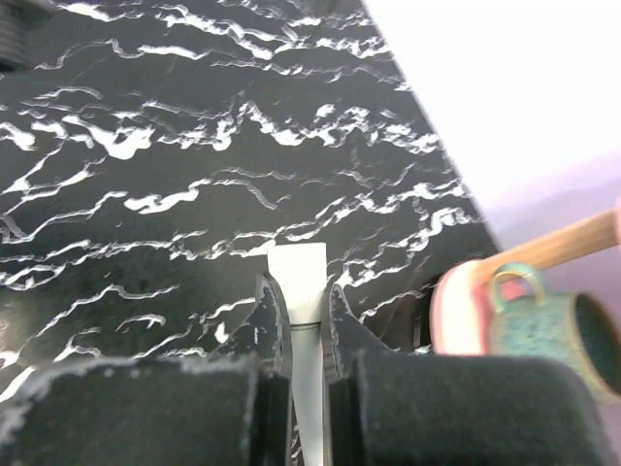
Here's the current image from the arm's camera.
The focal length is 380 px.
Which one is closer up, the teal mug at x=553, y=335 or the spot at pixel x=264, y=85?
=> Pretty sure it's the teal mug at x=553, y=335.
What's the distance between the black marbled mat at x=147, y=146 and the teal mug at x=553, y=335? Round it.
=> That's roughly 35 centimeters.
What depth would a depth sensor at the camera report for the black marbled mat at x=147, y=146? Round it.
=> It's about 29 centimeters away.
